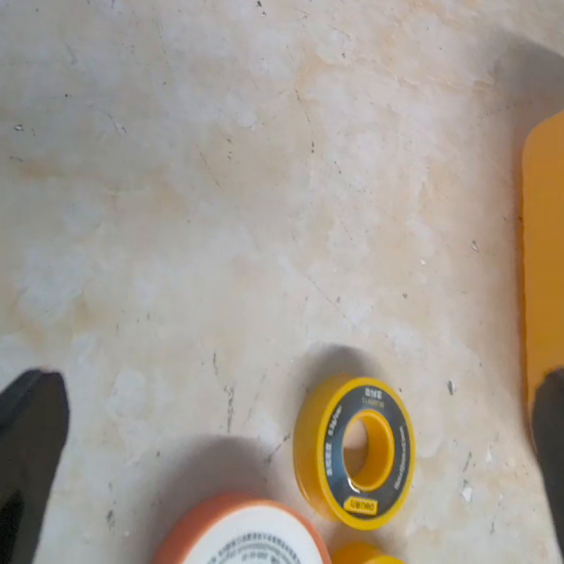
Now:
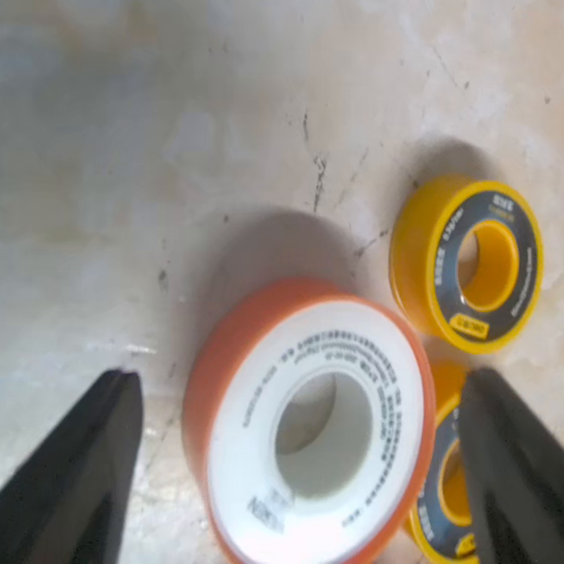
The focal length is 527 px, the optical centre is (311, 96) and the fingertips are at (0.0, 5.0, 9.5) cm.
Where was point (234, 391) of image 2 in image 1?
out of view
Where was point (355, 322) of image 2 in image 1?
[263, 523]
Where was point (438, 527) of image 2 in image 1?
out of view
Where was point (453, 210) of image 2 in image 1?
[333, 409]
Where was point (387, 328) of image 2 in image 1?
[290, 523]
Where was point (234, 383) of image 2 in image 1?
out of view
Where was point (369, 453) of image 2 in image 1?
out of view
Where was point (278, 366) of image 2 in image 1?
out of view
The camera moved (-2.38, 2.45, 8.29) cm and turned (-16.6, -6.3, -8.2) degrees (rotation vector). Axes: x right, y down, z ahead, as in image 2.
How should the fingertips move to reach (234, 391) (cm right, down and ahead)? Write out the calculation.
In image 1: out of view, so can't triangulate
Depth by eye ≈ 13.3 cm
Right of the camera ≈ -1.9 cm
Down from the camera ≈ 7.0 cm
Offset = (right, down, depth) - fingertips = (-1.9, 7.0, 13.3) - (0.0, 5.0, 9.5) = (-1.9, 2.0, 3.8) cm
Between the fingers? no
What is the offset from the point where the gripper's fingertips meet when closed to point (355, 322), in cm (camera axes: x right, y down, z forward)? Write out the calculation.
In image 1: (263, 523)
Lens distortion: small
Corrected for the turn = (263, 523) rotated by (16.6, 6.3, 8.2) degrees = (284, 306)
Parallax in x = 284 - 355 = -71 px
Pixels from centre = 284 - 311 = -27 px
Depth = (focal length * move right - pixels from centre * move ahead) / parallax = (527 * (-2.38) - (-27) * 8.29) / (-71) = (-1254.26 - (-223.83)) / (-71) = -1030.43 / (-71) = 14.5 cm
Right of the camera ≈ 1.2 cm
Down from the camera ≈ 5.8 cm
Offset = (right, down, depth) - fingertips = (1.2, 5.8, 14.5) - (0.0, 5.0, 9.5) = (1.2, 0.8, 5.0) cm
Between the fingers? no
